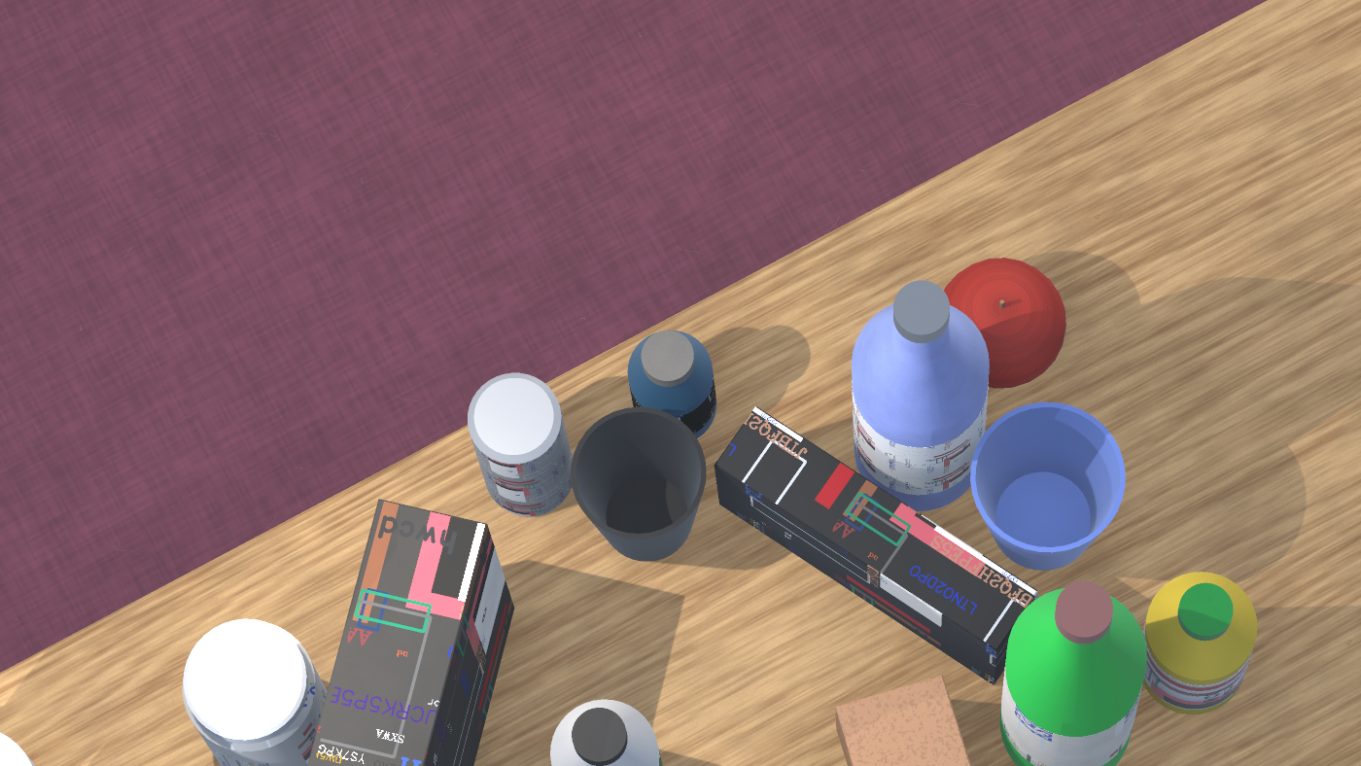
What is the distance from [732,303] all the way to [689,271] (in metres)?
0.728

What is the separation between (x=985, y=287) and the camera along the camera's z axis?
9.740 ft

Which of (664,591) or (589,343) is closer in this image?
(664,591)

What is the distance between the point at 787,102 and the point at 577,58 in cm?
16.0

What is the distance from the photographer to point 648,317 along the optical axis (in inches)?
148.14

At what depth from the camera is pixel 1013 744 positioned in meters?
2.922

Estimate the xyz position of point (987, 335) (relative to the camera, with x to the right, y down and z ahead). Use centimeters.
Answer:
(17.7, -2.7, 296.3)

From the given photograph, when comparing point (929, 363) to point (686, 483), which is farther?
point (686, 483)

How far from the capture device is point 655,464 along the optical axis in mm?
2994

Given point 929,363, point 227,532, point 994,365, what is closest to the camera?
point 929,363

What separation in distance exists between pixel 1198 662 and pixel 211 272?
1.141 metres

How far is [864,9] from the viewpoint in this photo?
150.31 inches

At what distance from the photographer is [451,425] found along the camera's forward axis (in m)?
3.747

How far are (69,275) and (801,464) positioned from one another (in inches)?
40.21

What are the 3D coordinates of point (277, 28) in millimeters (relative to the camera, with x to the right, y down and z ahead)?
(-300, -264, 3832)

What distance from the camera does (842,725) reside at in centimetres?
290.7

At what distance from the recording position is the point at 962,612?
2.891m
